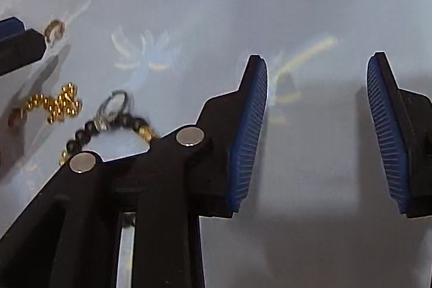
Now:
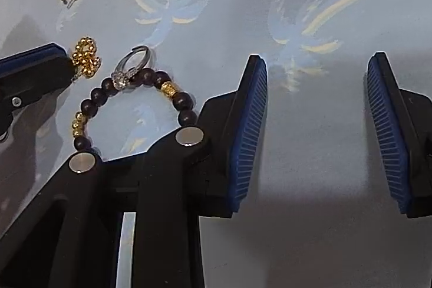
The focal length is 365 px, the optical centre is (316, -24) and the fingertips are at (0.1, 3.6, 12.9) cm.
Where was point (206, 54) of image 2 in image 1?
[182, 98]
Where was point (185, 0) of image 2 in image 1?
[160, 46]
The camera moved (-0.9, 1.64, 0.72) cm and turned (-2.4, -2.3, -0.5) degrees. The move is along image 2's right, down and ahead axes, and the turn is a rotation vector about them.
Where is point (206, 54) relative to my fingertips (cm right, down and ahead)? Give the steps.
Match in image 1: (182, 98)
Lens distortion: too large to triangulate
Depth by eye ~ 15.1 cm
Right of the camera ~ -4.8 cm
Down from the camera ~ 3.4 cm
From the fingertips = (right, down, depth) - fingertips = (-4.8, 3.4, 15.1) - (0.1, 3.6, 12.9) = (-4.9, -0.2, 2.2) cm
Between the fingers? no
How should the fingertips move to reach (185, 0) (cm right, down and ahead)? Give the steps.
Match in image 1: (160, 46)
Lens distortion: too large to triangulate
Depth by eye ~ 17.3 cm
Right of the camera ~ -6.5 cm
Down from the camera ~ 1.2 cm
From the fingertips = (right, down, depth) - fingertips = (-6.5, 1.2, 17.3) - (0.1, 3.6, 12.9) = (-6.6, -2.4, 4.4) cm
Between the fingers? no
